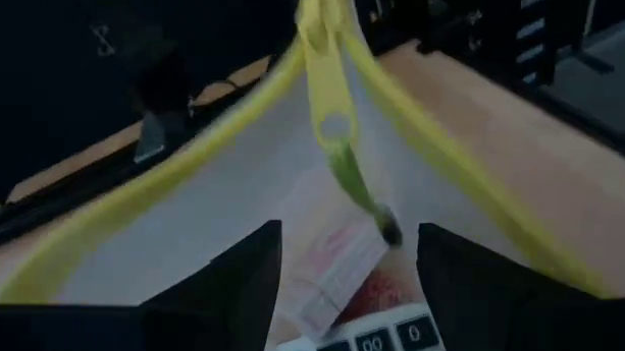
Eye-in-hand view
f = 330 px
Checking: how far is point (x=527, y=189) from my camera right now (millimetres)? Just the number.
257

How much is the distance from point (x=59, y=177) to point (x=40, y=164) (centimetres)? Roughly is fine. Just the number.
58

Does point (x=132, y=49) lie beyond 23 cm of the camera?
Yes.

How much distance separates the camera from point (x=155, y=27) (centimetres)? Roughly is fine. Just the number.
40

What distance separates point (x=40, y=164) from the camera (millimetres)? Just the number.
998

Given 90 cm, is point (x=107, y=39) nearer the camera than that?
Yes.

